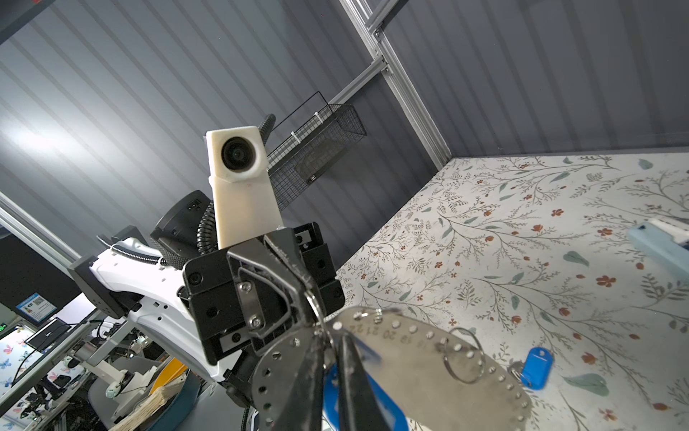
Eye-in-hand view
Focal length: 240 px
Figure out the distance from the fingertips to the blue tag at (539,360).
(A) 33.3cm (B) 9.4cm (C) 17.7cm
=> (A)
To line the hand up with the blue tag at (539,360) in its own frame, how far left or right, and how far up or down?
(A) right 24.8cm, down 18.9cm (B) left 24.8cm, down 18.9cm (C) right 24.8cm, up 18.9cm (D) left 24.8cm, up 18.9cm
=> (A)
